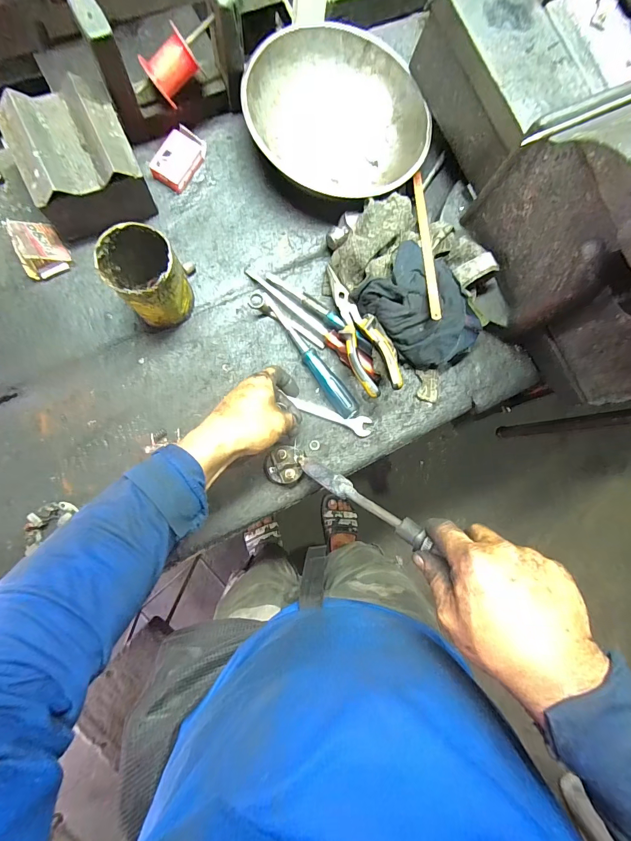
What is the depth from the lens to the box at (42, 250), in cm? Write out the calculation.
Edges: (14, 220), (45, 280)
Real size parallel to the image plane ≈ 8.3 cm
Size in the image = √((45 - 14)² + (280 - 220)²) = 68 px
Focal length ≈ 360 px
Distance = focal length × real size / size in the image = 360 × 8.3 / 68 = 43.9 cm
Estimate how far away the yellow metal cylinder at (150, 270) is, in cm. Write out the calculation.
Edges: (106, 230), (190, 316)
Real size parallel to the image plane ≈ 14.1 cm
Size in the image = √((190 - 106)² + (316 - 230)²) = 120 px
Distance = focal length × real size / size in the image = 360 × 14.1 / 120 = 42.3 cm
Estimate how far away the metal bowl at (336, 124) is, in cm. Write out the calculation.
Edges: (242, 113), (431, 113)
Real size parallel to the image plane ≈ 26.0 cm
Size in the image = 431 - 242 = 189 px
Distance = focal length × real size / size in the image = 360 × 26.0 / 189 = 49.5 cm
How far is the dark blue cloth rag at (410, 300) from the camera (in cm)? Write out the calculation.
Edges: (394, 255), (472, 346)
Real size parallel to the image plane ≈ 16.1 cm
Size in the image = √((472 - 394)² + (346 - 255)²) = 120 px
Distance = focal length × real size / size in the image = 360 × 16.1 / 120 = 48.3 cm
